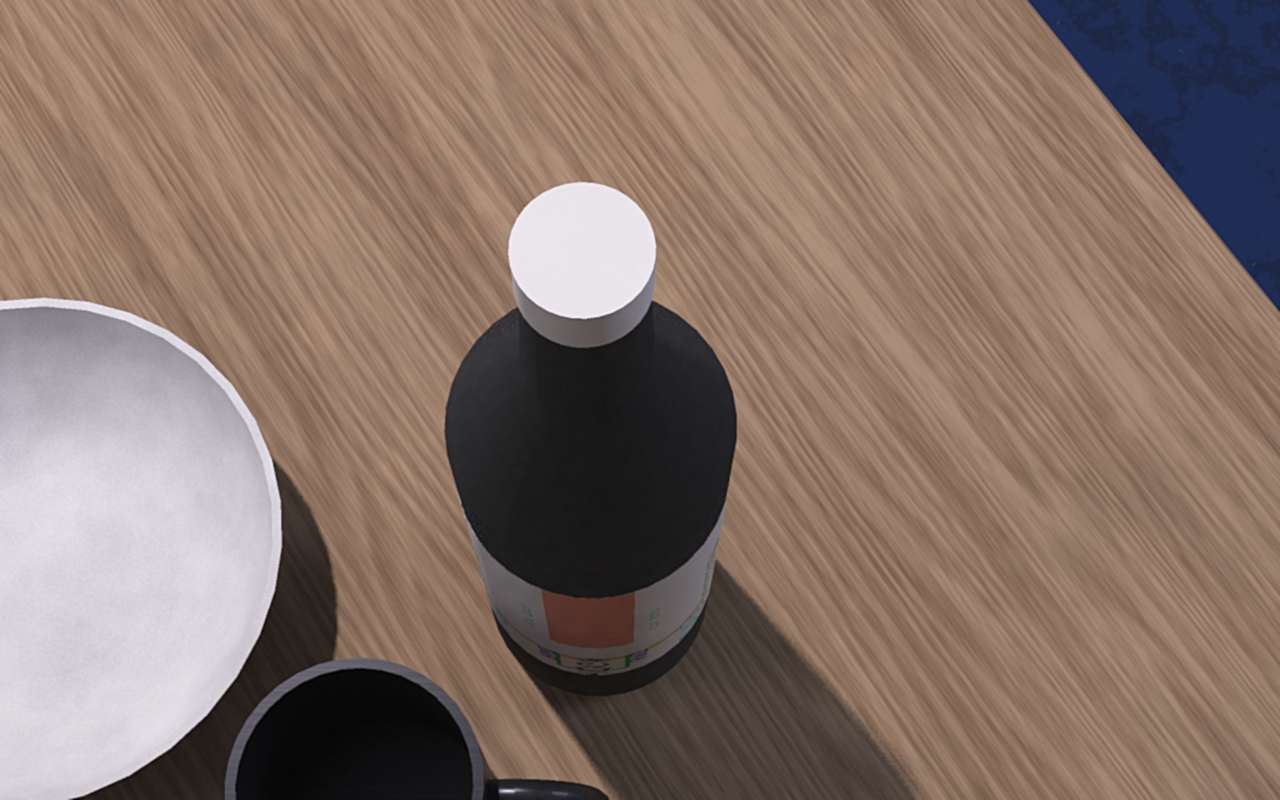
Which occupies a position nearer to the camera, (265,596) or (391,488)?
(265,596)

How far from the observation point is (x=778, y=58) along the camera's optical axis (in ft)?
2.464

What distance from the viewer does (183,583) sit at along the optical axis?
2.225ft

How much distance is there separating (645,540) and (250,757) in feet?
0.533

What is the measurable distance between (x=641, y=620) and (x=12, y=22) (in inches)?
14.54

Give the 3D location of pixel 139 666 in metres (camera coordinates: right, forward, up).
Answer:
(-0.171, 0.669, -0.091)

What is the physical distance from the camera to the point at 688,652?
26.65 inches

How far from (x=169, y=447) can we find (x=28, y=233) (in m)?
0.107

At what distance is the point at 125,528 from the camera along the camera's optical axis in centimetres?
68.5

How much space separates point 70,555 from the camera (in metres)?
0.682

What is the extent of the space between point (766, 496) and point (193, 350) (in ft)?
0.672

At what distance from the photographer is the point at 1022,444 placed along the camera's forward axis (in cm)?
70.2

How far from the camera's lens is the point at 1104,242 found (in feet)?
2.387

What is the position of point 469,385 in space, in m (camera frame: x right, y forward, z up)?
(-0.043, 0.493, 0.004)

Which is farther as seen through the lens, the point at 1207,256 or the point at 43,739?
the point at 1207,256

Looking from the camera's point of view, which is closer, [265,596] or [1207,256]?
[265,596]

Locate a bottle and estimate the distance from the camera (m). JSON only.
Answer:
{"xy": [592, 451], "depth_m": 0.462}

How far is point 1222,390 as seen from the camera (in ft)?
2.327
